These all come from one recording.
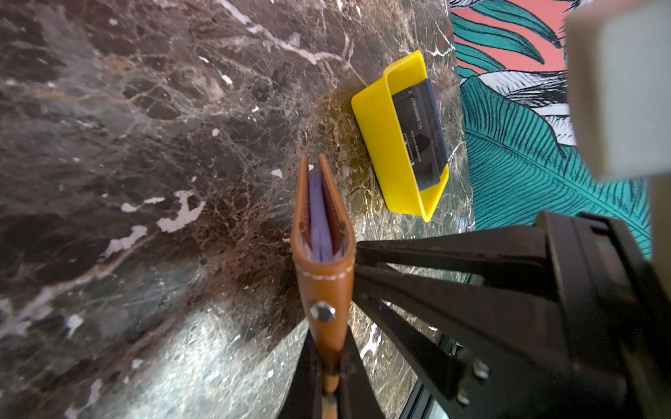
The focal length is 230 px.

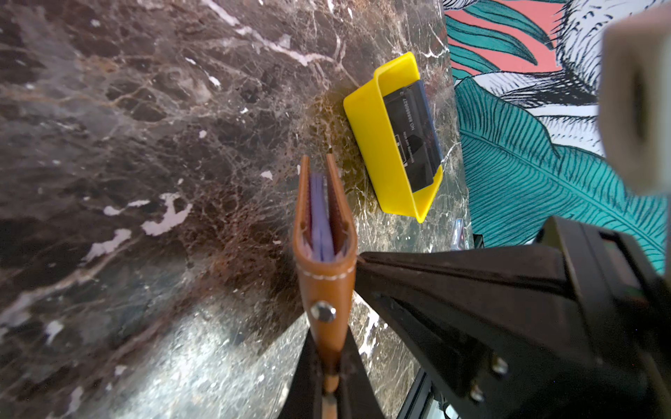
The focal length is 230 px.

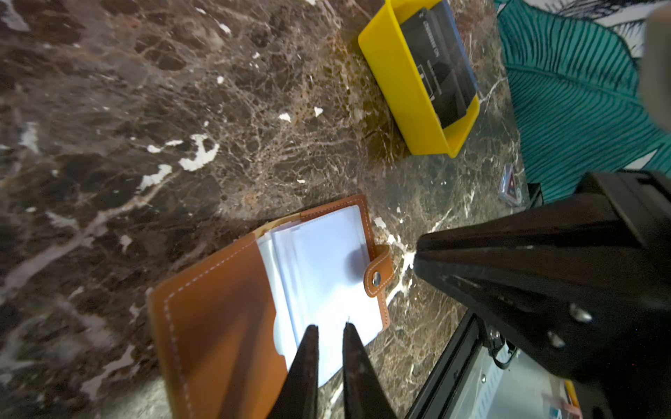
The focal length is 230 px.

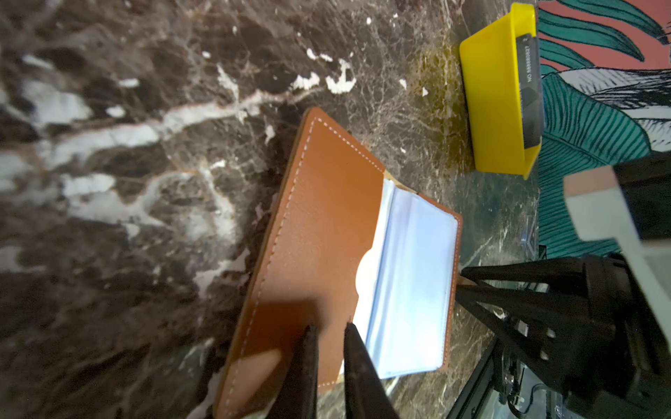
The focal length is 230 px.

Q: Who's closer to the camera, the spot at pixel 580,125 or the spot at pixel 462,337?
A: The spot at pixel 462,337
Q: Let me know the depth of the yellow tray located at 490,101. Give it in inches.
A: 8.0 inches
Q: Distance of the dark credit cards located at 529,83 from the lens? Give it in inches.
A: 8.1 inches
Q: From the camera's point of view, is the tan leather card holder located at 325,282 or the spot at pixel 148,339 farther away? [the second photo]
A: The spot at pixel 148,339
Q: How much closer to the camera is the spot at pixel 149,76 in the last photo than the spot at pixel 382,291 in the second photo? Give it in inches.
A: 1.5 inches
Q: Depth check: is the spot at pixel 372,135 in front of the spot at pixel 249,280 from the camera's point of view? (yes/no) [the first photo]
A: No
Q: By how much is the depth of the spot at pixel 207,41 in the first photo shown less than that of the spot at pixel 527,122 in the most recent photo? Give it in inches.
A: 3.7 inches
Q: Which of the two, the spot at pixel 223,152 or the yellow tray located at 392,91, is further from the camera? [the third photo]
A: The yellow tray located at 392,91
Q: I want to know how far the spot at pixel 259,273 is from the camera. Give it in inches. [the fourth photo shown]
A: 3.2 inches
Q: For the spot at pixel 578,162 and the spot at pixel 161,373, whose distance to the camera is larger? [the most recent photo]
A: The spot at pixel 578,162
